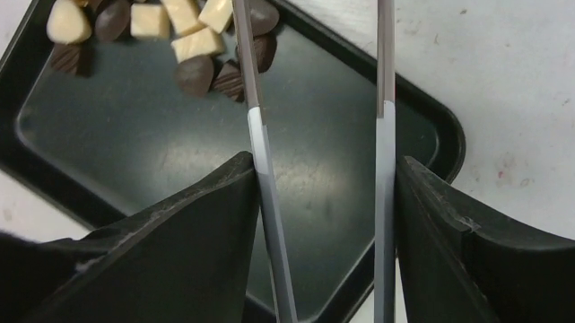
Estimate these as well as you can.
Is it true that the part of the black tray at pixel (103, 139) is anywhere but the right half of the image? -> Yes
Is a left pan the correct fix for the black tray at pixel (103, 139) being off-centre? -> Yes
